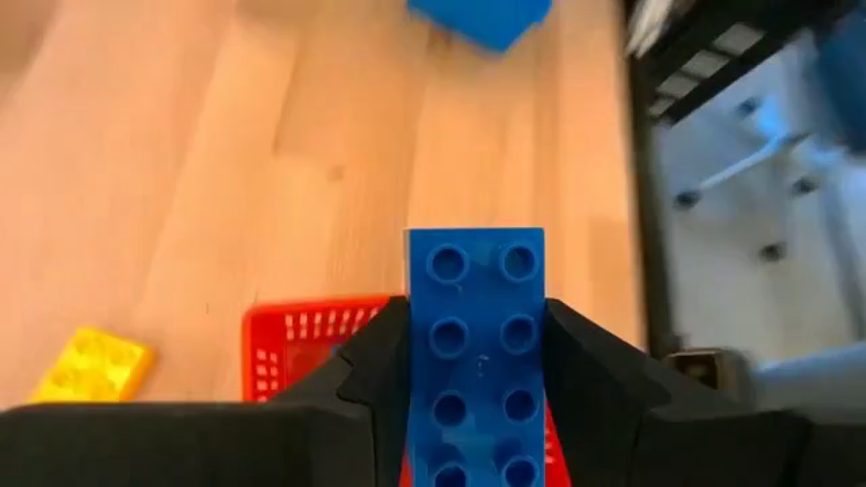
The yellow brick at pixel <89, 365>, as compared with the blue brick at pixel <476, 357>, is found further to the left in the image.
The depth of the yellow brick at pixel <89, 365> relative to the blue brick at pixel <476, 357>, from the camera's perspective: farther.
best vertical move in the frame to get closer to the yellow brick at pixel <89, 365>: down
